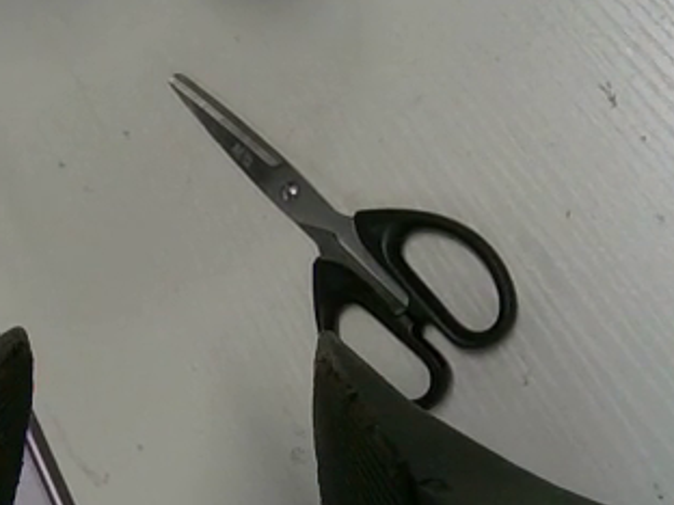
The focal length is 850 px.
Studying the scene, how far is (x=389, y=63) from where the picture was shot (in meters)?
0.293

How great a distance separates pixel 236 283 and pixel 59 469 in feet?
0.370

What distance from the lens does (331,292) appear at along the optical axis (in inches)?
11.42

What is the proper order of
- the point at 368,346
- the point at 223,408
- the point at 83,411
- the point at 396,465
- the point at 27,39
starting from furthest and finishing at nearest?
the point at 27,39
the point at 83,411
the point at 223,408
the point at 368,346
the point at 396,465

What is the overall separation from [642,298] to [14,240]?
0.247 metres

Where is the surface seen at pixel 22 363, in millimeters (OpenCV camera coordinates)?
(-53, 19, 136)

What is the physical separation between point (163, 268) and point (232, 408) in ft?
0.199

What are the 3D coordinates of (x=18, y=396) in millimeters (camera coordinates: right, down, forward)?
(-52, 23, 131)

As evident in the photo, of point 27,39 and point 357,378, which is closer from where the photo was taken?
point 357,378

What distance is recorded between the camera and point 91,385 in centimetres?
33.2

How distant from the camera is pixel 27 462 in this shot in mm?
340

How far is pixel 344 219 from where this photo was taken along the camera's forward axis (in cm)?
29.1

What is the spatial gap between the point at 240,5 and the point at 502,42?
0.325 feet

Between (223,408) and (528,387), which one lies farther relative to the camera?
(223,408)

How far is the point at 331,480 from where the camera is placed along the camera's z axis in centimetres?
12.5

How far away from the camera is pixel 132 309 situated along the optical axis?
1.072ft

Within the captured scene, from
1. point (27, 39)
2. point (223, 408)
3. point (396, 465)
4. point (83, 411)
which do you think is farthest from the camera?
point (27, 39)

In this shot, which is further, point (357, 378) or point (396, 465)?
point (357, 378)

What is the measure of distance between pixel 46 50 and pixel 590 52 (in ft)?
0.719

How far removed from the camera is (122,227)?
33.1 centimetres

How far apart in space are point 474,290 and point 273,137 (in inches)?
3.58

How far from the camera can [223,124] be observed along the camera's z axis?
1.031ft

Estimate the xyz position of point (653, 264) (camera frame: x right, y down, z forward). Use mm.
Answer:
(89, 3, 258)
